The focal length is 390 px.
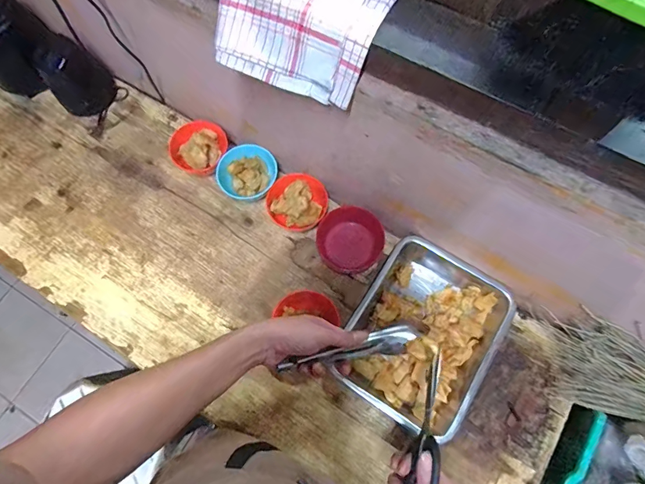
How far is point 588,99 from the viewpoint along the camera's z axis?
0.354 meters

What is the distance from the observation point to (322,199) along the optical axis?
30.07 inches

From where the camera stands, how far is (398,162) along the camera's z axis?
1.797 ft

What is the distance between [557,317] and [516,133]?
35.7 cm

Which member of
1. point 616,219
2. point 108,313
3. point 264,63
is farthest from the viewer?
point 108,313

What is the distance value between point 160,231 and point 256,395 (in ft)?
1.164

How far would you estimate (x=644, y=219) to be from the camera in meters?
0.397

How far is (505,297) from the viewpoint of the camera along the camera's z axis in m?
0.664

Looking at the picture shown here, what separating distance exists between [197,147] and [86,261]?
295mm

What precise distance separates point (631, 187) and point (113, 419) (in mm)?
547

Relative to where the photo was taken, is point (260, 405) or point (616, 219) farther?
point (260, 405)

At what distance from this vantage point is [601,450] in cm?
57.9

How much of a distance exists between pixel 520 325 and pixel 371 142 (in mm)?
419

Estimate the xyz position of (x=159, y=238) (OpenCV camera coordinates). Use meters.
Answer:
(-0.311, -0.006, 0.737)

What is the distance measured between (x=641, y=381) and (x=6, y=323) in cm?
184.8

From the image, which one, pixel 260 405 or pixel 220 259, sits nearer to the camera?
pixel 260 405

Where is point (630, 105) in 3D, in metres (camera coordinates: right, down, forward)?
(0.252, -0.112, 0.329)

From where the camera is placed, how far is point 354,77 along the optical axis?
1.441 ft

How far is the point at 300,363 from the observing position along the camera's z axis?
1.695 ft

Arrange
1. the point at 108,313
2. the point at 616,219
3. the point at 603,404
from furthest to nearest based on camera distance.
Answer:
the point at 108,313 > the point at 603,404 > the point at 616,219

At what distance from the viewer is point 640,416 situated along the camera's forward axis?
597 mm

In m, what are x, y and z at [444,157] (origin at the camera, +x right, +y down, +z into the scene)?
(0.146, -0.102, 0.476)
